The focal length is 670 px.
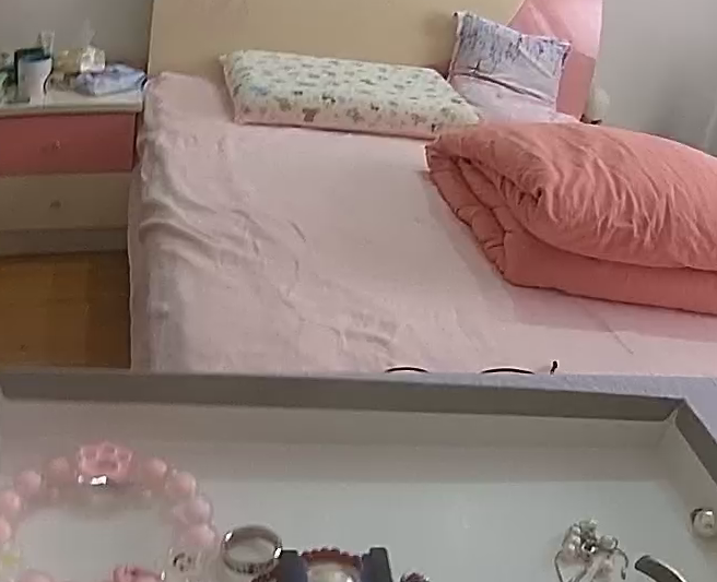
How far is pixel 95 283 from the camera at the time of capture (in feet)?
5.561

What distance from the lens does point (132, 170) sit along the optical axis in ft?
5.581

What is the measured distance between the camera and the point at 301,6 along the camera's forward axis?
1.911 metres

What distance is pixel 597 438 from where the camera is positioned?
0.307 meters

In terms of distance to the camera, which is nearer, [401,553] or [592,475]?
[401,553]

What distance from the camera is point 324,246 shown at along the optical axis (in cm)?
113.5

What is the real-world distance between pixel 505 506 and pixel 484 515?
0.49 inches

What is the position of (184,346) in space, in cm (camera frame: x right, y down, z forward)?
(-22.1, 6.8, 83.3)

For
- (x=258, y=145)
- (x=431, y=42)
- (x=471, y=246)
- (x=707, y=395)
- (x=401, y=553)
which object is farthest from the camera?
(x=431, y=42)

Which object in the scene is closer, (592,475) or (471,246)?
(592,475)

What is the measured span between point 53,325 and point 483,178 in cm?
104.6

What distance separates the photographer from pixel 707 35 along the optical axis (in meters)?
2.410

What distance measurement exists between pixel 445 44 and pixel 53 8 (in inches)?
48.12

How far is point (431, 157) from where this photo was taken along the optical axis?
1.531 metres

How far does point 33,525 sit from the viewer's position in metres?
0.207

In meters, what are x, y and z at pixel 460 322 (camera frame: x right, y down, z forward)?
(0.155, 0.046, 1.017)

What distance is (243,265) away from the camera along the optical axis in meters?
1.030

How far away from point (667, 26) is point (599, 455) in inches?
102.44

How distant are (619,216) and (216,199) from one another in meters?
0.720

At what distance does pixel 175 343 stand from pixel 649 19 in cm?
231.6

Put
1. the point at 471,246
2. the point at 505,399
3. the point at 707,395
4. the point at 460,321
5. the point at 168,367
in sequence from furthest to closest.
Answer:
the point at 471,246 → the point at 460,321 → the point at 168,367 → the point at 707,395 → the point at 505,399

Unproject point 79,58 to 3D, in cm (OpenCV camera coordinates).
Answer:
(-76.6, -68.3, 170.2)

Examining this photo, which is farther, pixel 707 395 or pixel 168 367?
pixel 168 367
